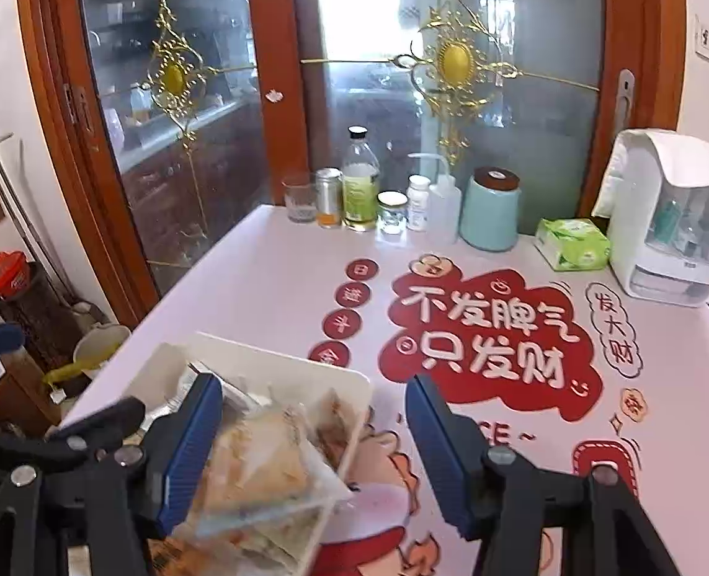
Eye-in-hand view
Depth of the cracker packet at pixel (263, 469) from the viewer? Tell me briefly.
Looking through the camera, the cracker packet at pixel (263, 469) is about 0.279 meters away.
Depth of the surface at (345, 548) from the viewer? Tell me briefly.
Looking through the camera, the surface at (345, 548) is about 0.296 meters away.
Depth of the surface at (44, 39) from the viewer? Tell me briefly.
Looking through the camera, the surface at (44, 39) is about 0.630 meters away.
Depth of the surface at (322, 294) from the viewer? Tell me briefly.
Looking through the camera, the surface at (322, 294) is about 0.589 meters away.
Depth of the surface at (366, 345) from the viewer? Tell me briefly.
Looking through the camera, the surface at (366, 345) is about 0.505 meters away.
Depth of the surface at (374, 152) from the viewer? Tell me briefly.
Looking through the camera, the surface at (374, 152) is about 0.740 meters away.
